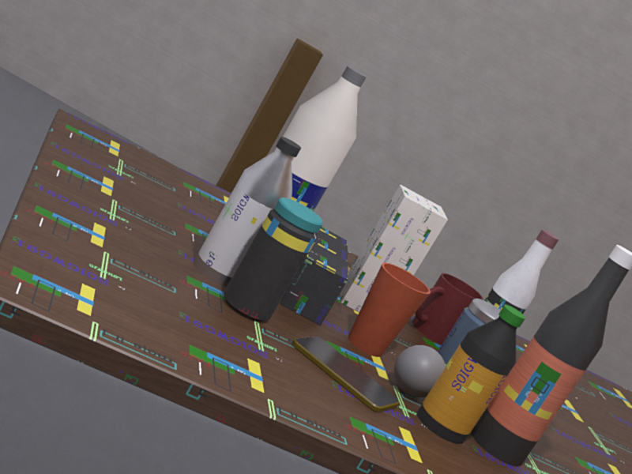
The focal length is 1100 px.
If you measured straight from the bottle @ (550, 367) to the box @ (394, 242) with a ruler, what would you get in meters? No need to be exact. -> Just about 0.3 metres.
If you measured straight from the cup @ (387, 309) to the jar @ (272, 260) with a ruler, what would you get in meters? No need to be exact. -> Just about 0.2 metres.
If you measured straight from the spot at (492, 283) to the spot at (543, 400) with a ruler, what would you get in meters? No need to be exact. -> Just about 3.6 metres.
If you measured straight from the spot at (438, 340) to the spot at (381, 61) with a ruler, what would you get in meters? No need to be exact. -> Just about 3.2 metres.
If you measured straight from the spot at (7, 48) to the spot at (561, 377) with a ruler, what would you get in meters? No need to be exact. -> Just about 4.0 metres.
